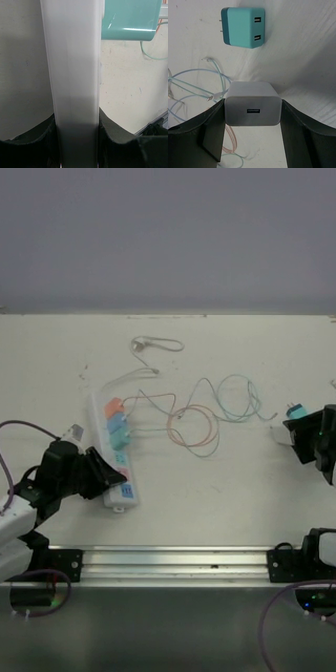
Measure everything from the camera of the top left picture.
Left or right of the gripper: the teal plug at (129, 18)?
right
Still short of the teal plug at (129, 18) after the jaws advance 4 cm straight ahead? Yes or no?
no
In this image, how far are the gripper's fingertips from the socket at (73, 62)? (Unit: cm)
8.2 cm
